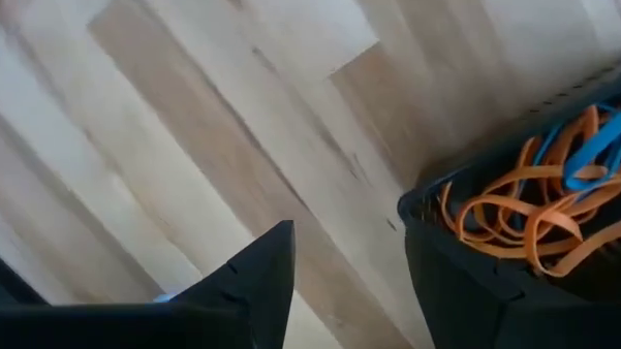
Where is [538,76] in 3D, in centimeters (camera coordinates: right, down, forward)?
(11.8, -5.0, 16.6)

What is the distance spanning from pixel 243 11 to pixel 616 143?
19.9 centimetres

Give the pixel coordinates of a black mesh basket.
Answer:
[441,212]

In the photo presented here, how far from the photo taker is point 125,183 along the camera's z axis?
227 mm

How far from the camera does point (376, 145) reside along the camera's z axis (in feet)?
0.630

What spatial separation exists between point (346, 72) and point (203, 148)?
0.099 metres

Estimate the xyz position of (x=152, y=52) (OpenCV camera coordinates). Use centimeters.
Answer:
(-9.0, -7.0, 19.5)

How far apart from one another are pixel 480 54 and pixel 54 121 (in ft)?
0.849

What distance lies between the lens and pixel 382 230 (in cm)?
20.9

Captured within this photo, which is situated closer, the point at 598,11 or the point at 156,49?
the point at 598,11

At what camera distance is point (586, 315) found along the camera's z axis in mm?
41

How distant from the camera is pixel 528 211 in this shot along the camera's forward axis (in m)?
0.165

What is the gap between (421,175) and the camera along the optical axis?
19.3cm

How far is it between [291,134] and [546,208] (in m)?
0.140

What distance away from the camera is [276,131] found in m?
0.199

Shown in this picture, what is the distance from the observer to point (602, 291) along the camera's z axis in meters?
0.187

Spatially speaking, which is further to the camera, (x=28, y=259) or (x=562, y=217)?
(x=28, y=259)

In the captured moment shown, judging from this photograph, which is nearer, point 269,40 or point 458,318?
point 458,318
